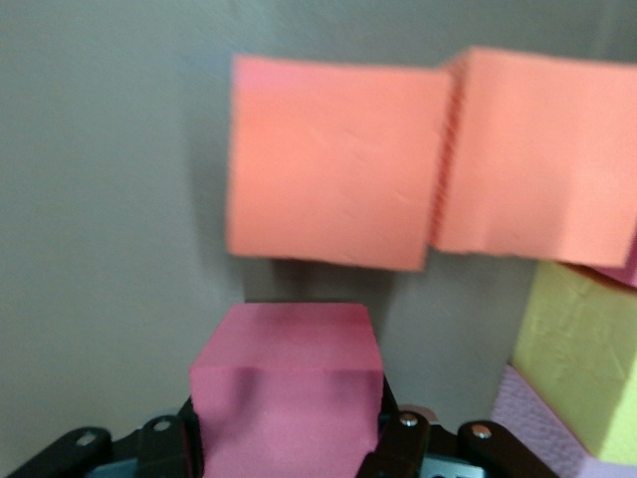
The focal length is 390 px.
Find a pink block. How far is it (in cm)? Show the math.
Position in the image: (286, 375)
Edges: (191, 390), (381, 390)
Span in pixels = 381 - 191 = 190 px
True span ≈ 5.7 cm
Distance = focal length · true span / span in pixels = 390 · 5.7 / 190 = 11.7 cm
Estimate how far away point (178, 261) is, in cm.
18.5
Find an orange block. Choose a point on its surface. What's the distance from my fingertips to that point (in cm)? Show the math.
Where the fingertips would meet: pixel (295, 380), depth ≈ 16.4 cm
Orange block: pixel (334, 149), depth ≈ 10.4 cm
Ahead = object depth - fingertip depth = 10.4 - 16.4 = -6.0 cm
Right of the fingertips ≈ 1.5 cm
Down from the fingertips ≈ -8.4 cm
Straight-line distance = √(ahead² + right² + down²) = √((-6.0)² + 1.5² + (-8.4)²) = 10.4 cm
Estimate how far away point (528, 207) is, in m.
0.112
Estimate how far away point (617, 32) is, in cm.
15.8
